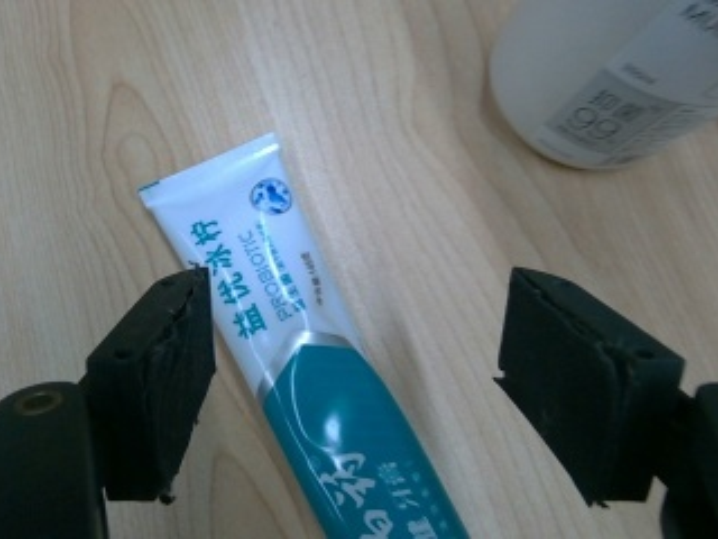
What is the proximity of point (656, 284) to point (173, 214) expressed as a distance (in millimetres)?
160

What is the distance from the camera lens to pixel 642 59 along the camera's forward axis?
12.4 cm

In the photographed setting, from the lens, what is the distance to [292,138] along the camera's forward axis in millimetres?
165

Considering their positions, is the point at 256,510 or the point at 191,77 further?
the point at 191,77

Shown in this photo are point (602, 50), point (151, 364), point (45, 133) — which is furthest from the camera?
point (45, 133)

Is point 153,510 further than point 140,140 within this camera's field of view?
No

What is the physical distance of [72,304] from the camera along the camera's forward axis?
0.463 feet

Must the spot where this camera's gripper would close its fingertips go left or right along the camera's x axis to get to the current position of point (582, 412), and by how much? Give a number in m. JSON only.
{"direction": "right", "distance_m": 0.035}

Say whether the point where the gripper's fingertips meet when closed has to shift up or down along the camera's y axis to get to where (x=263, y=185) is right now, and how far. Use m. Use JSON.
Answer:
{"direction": "up", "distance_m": 0.034}

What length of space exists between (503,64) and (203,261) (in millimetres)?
116

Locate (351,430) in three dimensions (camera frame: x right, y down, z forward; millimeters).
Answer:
(-2, 41, 126)

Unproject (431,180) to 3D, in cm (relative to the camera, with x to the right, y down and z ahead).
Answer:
(2.4, -3.0, 16.9)

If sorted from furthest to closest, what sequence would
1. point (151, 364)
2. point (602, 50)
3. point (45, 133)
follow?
point (45, 133), point (602, 50), point (151, 364)

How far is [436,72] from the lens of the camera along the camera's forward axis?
0.18 m

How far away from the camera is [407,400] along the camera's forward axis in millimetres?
151

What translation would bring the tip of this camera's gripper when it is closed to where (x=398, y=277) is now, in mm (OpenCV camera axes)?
(13, -6, 46)

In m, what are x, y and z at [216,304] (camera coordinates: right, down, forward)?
(-0.041, 0.010, 0.136)

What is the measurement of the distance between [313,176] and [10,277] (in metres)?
0.10

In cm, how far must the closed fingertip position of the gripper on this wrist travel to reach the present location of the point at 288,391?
3.4

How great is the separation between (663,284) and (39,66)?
0.23 m

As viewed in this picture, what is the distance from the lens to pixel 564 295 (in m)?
0.09

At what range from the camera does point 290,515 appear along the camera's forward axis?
0.14 metres

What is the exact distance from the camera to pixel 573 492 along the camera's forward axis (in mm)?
152

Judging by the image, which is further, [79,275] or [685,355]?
[685,355]

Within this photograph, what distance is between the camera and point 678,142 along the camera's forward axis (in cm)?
18.7

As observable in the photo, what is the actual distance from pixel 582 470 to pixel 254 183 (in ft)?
0.36

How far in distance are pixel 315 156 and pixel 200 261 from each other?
0.176 feet
